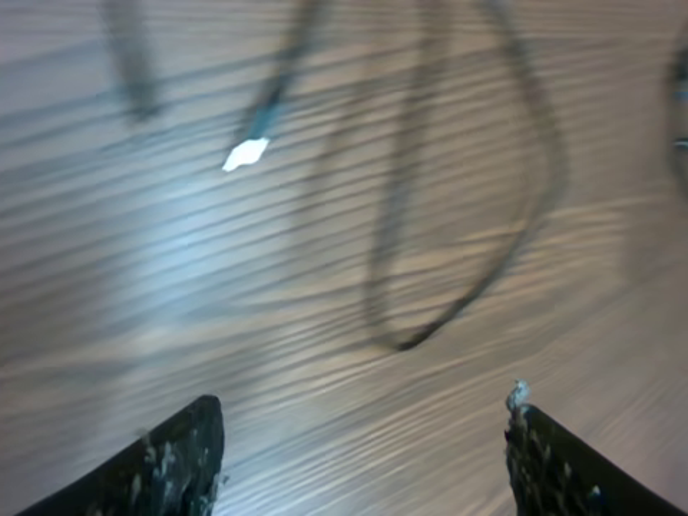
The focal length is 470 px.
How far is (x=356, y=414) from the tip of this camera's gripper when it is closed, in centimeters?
16.2

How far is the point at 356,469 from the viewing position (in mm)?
248

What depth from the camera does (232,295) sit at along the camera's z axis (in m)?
0.221

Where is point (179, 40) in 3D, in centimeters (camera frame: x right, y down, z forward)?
(-7.3, -9.7, 21.2)

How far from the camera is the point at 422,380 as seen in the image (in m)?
0.269

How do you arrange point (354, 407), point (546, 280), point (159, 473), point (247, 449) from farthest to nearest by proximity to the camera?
point (546, 280) → point (354, 407) → point (247, 449) → point (159, 473)

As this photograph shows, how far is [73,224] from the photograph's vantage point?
19.4 centimetres

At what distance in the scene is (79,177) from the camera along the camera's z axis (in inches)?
7.66

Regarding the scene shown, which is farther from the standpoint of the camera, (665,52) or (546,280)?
(665,52)

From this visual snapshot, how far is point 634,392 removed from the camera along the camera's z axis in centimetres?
36.2

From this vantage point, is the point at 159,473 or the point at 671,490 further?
the point at 671,490

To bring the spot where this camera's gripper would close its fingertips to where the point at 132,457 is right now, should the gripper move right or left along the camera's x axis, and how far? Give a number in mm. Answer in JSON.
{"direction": "left", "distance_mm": 35}

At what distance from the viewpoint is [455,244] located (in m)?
0.281

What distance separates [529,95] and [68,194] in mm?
280

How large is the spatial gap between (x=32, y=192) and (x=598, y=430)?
38.4cm

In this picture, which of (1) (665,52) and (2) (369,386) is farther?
(1) (665,52)

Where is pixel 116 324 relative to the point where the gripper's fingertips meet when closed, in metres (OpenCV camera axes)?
(-0.099, -0.006, 0.105)

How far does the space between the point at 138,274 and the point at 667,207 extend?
1.367 feet

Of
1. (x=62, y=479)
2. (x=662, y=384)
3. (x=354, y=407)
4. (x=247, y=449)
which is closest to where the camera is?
(x=62, y=479)

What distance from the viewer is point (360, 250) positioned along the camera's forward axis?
0.826ft

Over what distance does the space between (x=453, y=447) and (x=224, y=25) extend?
0.262 metres

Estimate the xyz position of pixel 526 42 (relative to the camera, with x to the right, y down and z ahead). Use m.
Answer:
(0.126, -0.148, 0.312)

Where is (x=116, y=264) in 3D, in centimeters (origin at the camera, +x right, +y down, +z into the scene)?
(-9.4, 0.3, 20.0)

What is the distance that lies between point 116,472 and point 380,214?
20.7 cm

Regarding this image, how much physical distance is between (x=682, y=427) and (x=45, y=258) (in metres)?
0.492

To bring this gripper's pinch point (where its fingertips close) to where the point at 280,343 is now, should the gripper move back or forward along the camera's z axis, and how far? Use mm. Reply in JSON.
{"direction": "forward", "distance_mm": 136}

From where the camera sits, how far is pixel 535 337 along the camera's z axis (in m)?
0.311
